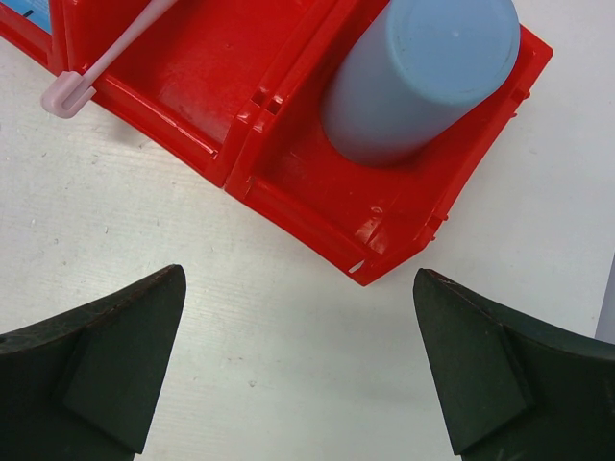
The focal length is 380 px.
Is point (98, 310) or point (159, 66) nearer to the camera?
point (98, 310)

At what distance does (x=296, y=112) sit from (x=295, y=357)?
18.3 centimetres

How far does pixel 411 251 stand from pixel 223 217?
14.2 centimetres

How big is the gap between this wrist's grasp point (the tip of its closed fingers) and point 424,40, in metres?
0.112

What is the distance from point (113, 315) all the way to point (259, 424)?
9.51 inches

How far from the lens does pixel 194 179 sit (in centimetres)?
28.5

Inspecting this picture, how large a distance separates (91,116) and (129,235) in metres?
0.093

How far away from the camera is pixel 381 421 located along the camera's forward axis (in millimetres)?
302

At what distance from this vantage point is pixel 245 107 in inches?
8.27

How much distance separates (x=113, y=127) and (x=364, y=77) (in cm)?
19.5

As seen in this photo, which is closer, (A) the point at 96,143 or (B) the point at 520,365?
(B) the point at 520,365

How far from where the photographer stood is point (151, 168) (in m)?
0.283

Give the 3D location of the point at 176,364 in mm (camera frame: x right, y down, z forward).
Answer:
(-100, 104, 290)

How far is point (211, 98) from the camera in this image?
0.920ft

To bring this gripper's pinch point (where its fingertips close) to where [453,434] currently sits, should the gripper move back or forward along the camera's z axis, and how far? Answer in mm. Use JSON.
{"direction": "back", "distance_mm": 38}

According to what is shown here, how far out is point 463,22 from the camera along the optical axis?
159 mm

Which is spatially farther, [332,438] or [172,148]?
[332,438]

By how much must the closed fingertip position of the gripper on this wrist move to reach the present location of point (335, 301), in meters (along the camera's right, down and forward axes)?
(0.027, 0.037, 0.146)

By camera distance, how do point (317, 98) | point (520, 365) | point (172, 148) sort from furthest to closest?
point (317, 98), point (172, 148), point (520, 365)

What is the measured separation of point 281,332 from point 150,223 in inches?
5.12

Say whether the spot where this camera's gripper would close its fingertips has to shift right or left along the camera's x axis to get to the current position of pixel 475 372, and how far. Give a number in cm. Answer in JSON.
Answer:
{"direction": "right", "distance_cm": 4.7}

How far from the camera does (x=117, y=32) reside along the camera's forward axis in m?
0.235

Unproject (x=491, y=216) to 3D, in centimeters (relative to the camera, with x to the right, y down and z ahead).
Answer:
(14.8, -1.0, 30.0)

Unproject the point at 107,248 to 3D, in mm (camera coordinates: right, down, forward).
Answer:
(-149, 14, 283)

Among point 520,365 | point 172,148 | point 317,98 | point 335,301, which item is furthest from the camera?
point 335,301

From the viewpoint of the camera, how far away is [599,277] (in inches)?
12.11

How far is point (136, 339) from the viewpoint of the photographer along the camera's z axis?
0.349 feet
